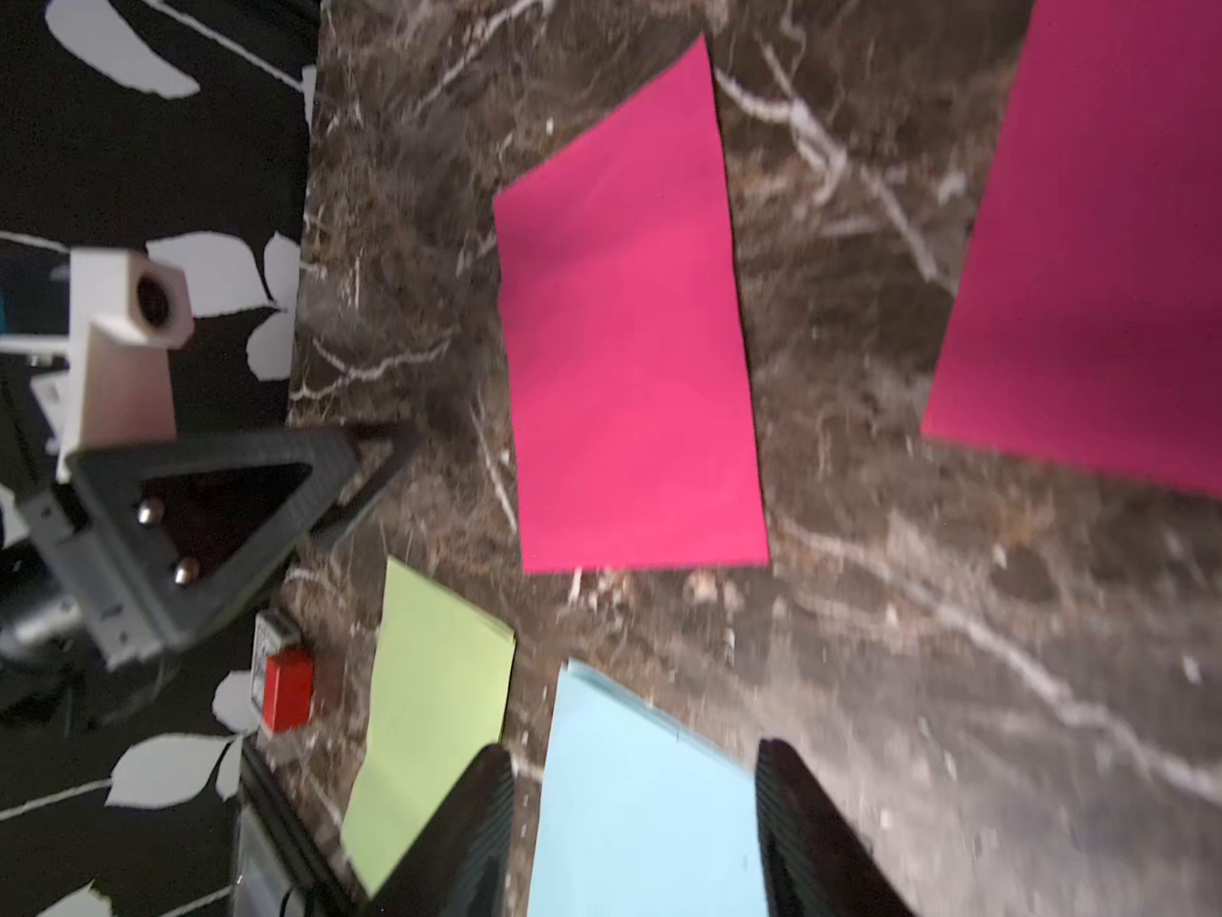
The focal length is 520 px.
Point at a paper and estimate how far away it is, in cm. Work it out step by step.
Position in the image: (631, 413)
Opposite edges: (602, 123), (646, 567)
Size in pixels = √((646 - 602)² + (567 - 123)²) = 446 px
True size ≈ 20.7 cm
Depth = focal length × true size / size in pixels = 520 × 20.7 / 446 = 24.1 cm
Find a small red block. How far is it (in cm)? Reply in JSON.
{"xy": [290, 666], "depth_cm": 45.5}
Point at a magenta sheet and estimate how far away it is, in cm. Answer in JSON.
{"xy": [1165, 332], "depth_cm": 13.7}
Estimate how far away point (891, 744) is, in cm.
17.7
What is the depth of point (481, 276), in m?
0.326
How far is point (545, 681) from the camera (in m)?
0.283
